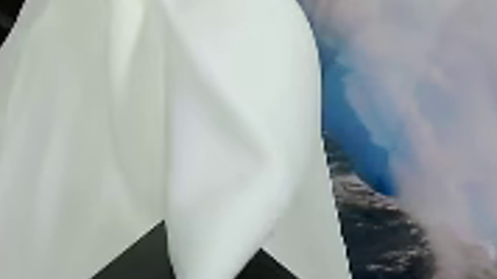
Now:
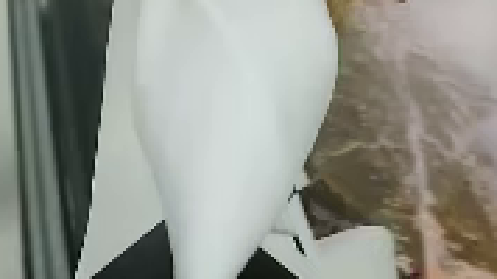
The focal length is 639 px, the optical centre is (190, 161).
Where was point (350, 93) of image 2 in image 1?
hidden
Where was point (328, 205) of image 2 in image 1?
hidden
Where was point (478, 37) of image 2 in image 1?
[404, 38]
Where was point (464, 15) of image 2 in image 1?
[396, 14]
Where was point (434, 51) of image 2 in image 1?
[359, 43]
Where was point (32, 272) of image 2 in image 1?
out of view
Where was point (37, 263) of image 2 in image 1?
out of view
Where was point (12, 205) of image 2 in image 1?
out of view
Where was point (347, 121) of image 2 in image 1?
hidden
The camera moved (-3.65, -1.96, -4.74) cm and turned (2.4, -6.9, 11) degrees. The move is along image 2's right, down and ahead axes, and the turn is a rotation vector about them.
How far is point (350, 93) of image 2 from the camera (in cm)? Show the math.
Match in image 1: hidden, so can't triangulate
Depth by eye ≈ 76.7 cm
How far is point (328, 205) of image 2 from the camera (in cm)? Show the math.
Match in image 1: hidden, so can't triangulate
Depth by eye ≈ 65.6 cm
